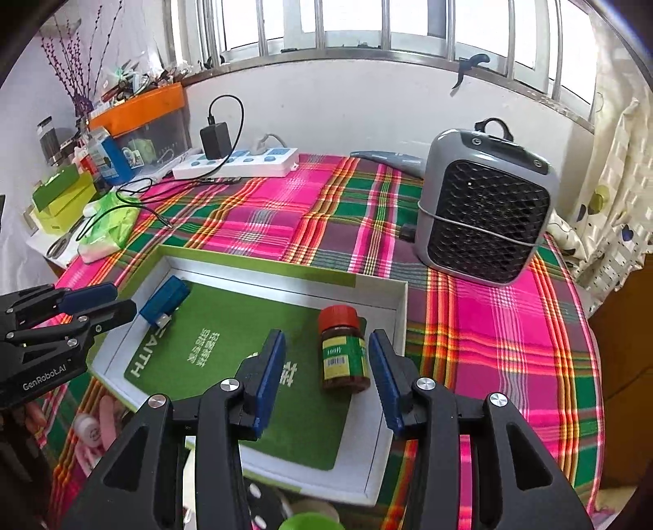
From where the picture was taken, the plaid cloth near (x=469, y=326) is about 7.2 inches away.
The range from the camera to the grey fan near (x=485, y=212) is 6.3 inches.
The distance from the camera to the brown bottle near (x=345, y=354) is 5.5 inches.
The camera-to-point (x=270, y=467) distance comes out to 4.7 inches.
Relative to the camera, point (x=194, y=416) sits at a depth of 2.5 inches.
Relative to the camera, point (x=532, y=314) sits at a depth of 7.2 inches.
